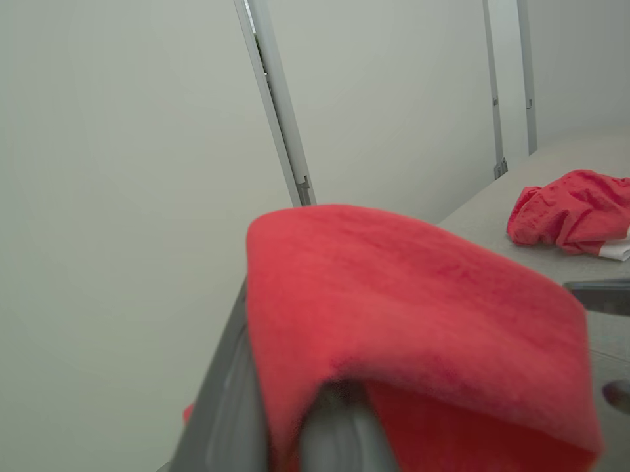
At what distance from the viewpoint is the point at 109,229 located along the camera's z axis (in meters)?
0.539

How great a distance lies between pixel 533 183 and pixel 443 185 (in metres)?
0.517

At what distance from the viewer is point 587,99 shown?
3.796ft

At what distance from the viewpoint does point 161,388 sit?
2.098 feet

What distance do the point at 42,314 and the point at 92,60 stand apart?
0.431m

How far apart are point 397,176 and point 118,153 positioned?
810mm

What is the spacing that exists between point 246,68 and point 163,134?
0.778 ft

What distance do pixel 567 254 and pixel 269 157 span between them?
57.2 cm

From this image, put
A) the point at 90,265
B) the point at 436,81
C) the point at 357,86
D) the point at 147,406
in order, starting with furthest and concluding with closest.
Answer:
1. the point at 436,81
2. the point at 357,86
3. the point at 147,406
4. the point at 90,265

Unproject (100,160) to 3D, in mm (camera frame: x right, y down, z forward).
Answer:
(-368, -129, 514)

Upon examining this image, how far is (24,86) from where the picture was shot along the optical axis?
1.414ft

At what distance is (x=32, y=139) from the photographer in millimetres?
448

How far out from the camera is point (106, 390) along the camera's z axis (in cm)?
56.9

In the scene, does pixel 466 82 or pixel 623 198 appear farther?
pixel 466 82

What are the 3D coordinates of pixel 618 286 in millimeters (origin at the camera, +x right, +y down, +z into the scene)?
(117, 20, 129)

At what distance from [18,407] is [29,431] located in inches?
1.97

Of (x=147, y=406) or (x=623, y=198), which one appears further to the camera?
(x=147, y=406)

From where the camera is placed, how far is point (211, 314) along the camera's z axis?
2.275ft

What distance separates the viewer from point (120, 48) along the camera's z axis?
1.666ft

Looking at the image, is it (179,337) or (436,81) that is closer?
(179,337)

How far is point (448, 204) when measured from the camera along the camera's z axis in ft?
4.257

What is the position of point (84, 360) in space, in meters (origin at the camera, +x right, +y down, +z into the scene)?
(-0.410, 0.224, 0.539)

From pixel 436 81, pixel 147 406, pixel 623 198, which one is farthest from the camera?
pixel 436 81
